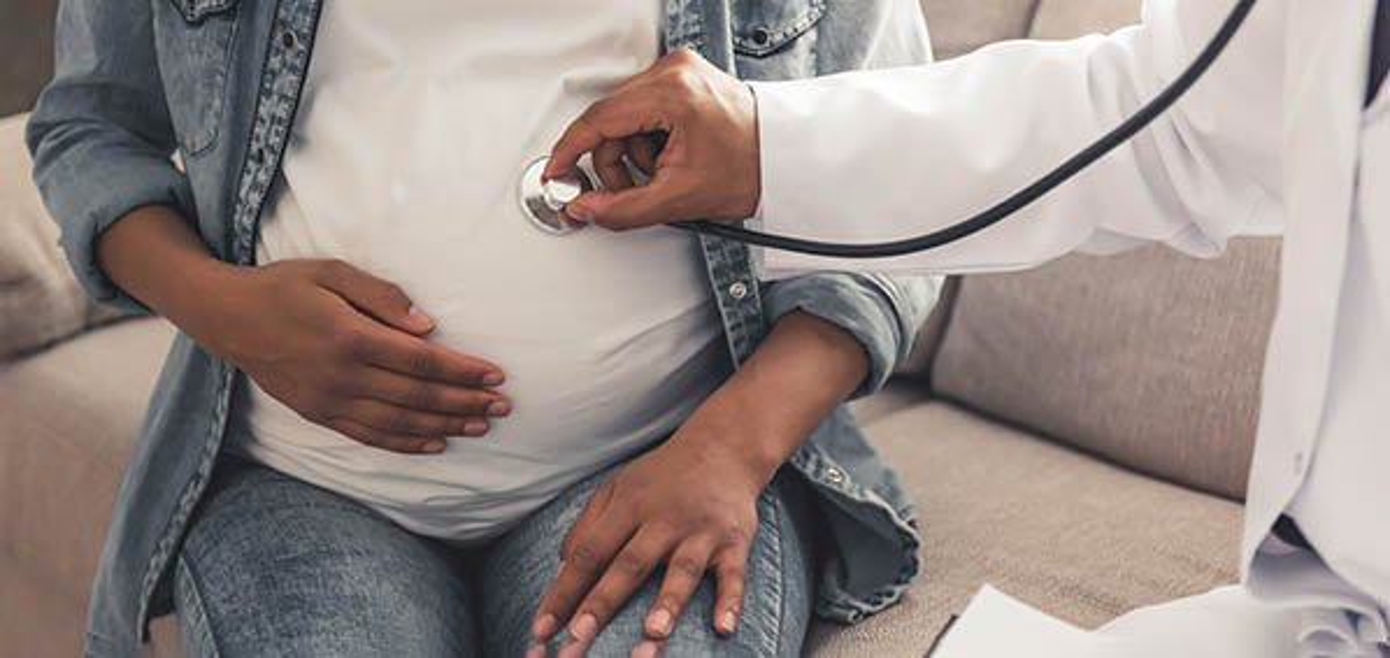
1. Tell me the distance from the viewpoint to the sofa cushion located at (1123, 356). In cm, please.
158 cm
